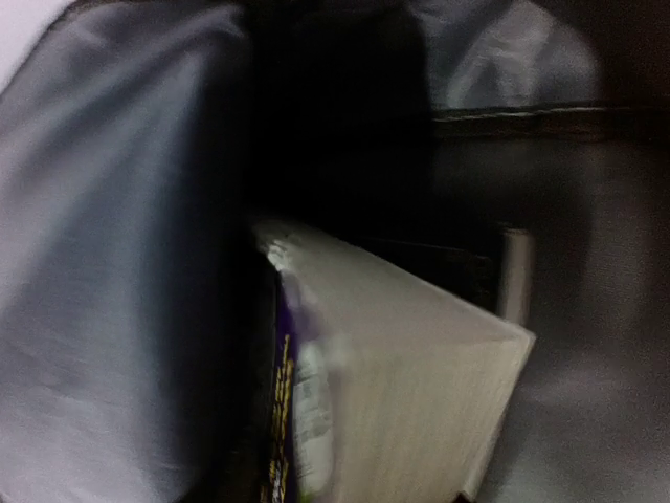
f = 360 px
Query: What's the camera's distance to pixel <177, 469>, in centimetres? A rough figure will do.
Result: 6 centimetres
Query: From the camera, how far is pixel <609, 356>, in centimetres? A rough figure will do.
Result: 8 centimetres
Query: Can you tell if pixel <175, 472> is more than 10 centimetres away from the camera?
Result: no
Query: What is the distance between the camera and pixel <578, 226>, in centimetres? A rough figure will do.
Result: 9 centimetres
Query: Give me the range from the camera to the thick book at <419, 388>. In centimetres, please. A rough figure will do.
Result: 5 centimetres
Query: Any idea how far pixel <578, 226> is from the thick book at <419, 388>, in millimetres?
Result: 83 millimetres
